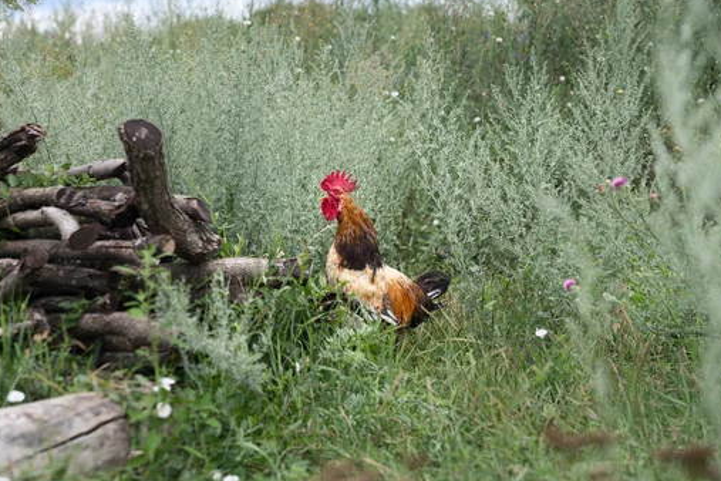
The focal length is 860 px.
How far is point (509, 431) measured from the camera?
117 inches

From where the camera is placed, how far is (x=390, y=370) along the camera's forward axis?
3552 millimetres

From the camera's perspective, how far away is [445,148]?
15.0ft

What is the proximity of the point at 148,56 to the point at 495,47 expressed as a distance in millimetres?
3577

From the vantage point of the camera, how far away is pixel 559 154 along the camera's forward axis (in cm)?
428

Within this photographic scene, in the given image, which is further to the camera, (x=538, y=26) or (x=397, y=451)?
(x=538, y=26)

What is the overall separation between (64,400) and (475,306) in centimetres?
210

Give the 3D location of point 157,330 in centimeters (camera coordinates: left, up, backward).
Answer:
(72, -32, -305)

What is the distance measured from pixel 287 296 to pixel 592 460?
1.46 meters

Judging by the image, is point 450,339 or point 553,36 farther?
point 553,36

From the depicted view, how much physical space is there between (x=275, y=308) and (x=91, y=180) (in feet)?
3.29

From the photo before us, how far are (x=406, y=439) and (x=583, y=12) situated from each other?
215 inches

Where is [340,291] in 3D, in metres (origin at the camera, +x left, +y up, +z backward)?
(0.09, -0.22, -3.82)

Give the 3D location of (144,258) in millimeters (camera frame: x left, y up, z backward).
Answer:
(745, -61, -2961)

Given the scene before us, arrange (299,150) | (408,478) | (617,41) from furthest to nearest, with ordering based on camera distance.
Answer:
(617,41), (299,150), (408,478)

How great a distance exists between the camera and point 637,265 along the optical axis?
14.5 feet

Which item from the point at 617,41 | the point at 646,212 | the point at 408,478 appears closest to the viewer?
the point at 408,478

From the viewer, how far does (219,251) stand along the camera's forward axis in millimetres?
3592

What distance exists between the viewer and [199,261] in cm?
336

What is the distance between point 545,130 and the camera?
450 centimetres

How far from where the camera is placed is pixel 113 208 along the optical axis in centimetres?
335

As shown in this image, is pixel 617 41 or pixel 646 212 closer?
pixel 646 212

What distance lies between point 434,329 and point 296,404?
122 centimetres
